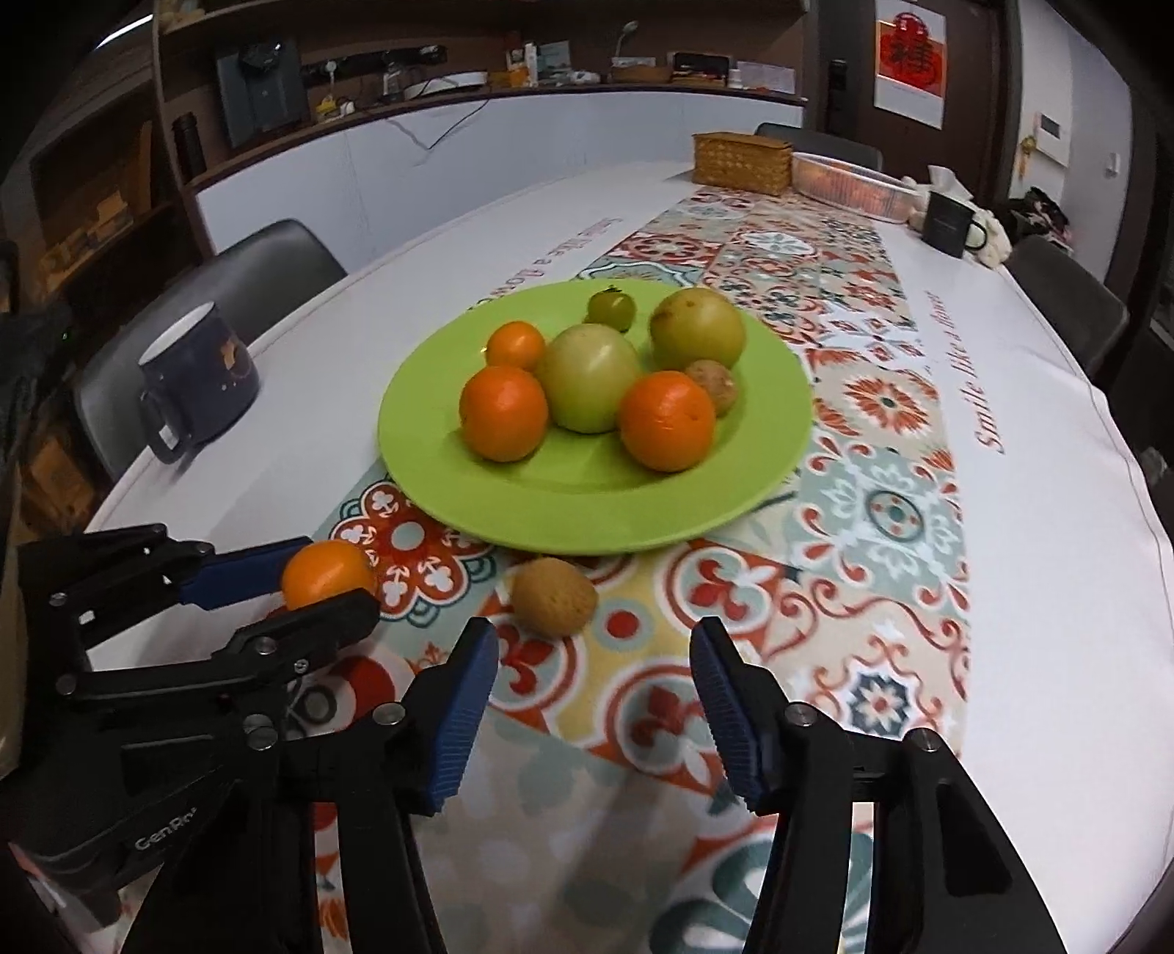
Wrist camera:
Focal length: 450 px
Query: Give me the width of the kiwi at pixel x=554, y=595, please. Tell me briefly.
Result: About 2.8 cm across.
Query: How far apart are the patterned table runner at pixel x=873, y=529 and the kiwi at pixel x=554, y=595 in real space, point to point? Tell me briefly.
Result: Estimated: 13.9 cm.
